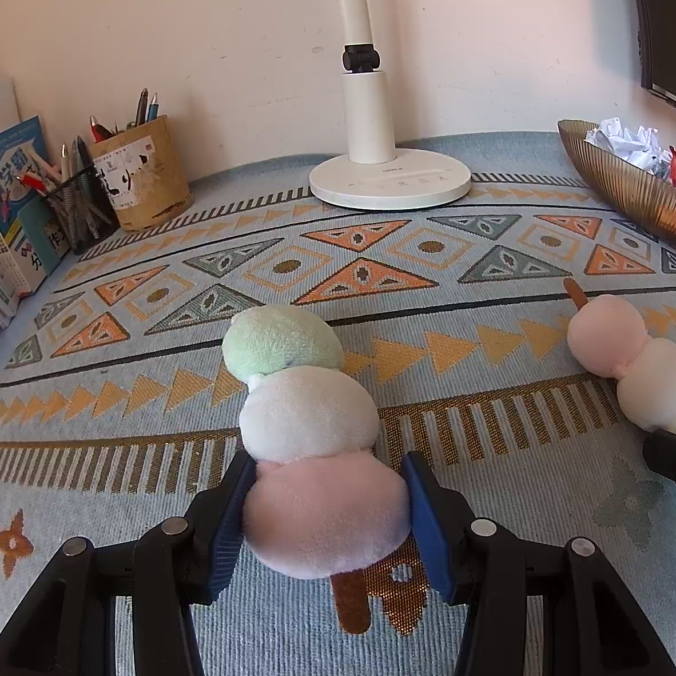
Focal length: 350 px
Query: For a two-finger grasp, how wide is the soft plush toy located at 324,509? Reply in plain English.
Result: The real width of the soft plush toy located at 324,509 is roughly 45mm.
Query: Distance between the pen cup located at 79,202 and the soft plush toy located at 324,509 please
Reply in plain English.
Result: As the crow flies, the pen cup located at 79,202 to the soft plush toy located at 324,509 is 441mm.
